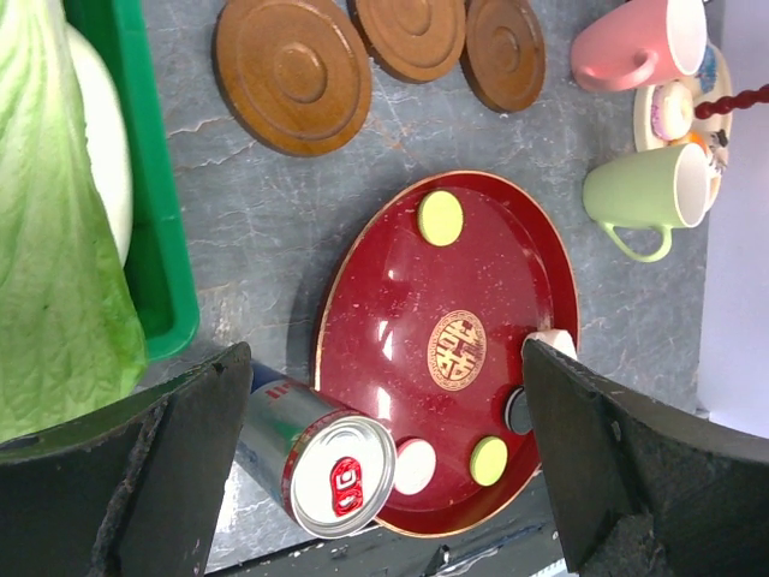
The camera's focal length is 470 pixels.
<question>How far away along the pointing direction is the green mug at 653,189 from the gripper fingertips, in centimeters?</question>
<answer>28.4</answer>
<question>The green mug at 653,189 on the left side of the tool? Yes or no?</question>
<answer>no</answer>
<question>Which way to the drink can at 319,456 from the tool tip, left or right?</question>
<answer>left</answer>
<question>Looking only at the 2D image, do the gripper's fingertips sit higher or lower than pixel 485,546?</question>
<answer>higher</answer>
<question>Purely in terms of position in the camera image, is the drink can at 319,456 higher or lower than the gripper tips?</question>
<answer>lower</answer>
